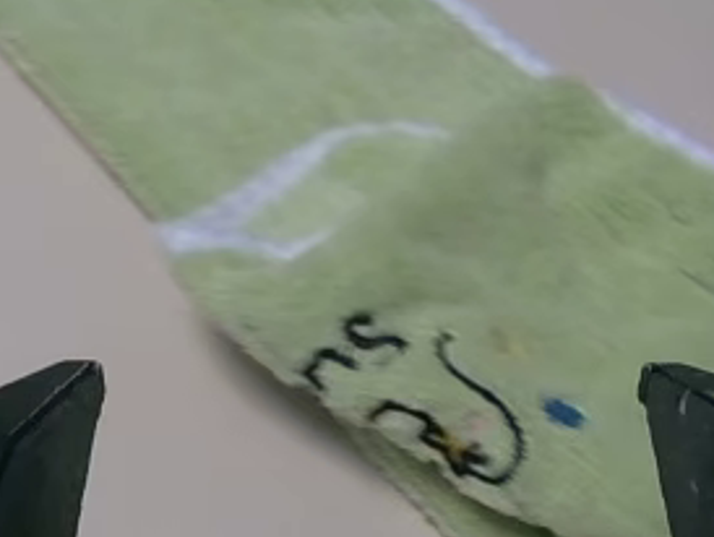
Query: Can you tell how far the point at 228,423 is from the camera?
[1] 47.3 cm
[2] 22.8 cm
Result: 2
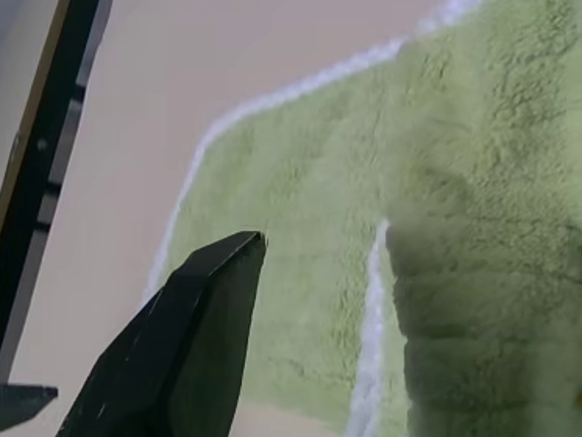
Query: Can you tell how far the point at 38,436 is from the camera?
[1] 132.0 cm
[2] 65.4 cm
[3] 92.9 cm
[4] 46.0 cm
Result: 4
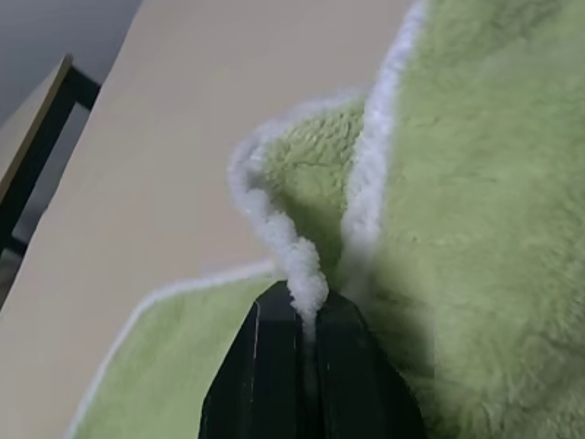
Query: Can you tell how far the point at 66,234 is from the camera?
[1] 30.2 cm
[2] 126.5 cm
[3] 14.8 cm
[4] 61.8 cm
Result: 4
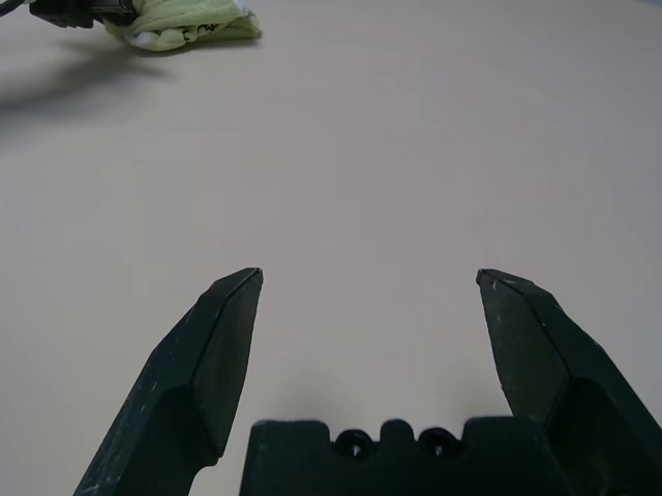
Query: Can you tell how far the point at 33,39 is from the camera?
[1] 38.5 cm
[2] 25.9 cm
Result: 1
